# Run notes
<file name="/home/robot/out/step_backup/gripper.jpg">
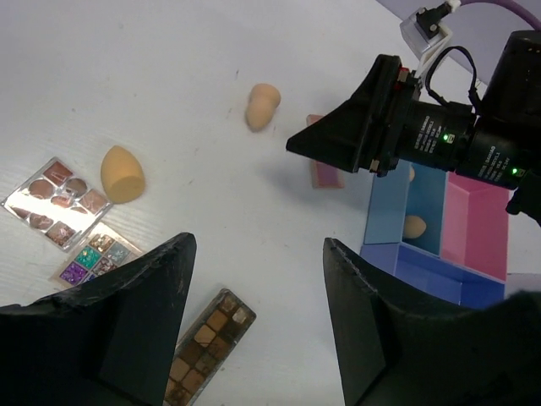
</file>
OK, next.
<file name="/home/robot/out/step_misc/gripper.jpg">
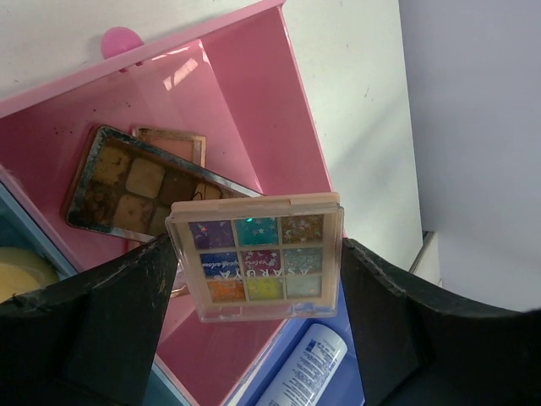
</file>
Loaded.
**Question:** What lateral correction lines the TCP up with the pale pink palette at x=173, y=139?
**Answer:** From here, 0.055 m to the left.

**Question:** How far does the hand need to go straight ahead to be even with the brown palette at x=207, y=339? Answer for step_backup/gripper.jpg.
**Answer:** 0.035 m ahead.

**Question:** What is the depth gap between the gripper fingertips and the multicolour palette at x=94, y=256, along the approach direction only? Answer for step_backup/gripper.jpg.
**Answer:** Approximately 0.086 m.

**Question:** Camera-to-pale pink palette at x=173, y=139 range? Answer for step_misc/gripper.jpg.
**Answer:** Maybe 0.205 m.

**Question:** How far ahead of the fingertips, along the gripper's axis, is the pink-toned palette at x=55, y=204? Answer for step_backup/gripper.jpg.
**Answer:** The pink-toned palette at x=55, y=204: 0.120 m.

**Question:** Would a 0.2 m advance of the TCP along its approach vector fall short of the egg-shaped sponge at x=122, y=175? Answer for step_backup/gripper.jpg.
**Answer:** no

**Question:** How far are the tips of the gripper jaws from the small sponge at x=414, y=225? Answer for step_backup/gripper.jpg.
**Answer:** 0.367 m, roughly.

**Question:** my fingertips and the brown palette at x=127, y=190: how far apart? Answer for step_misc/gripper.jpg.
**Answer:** 0.079 m in a straight line.

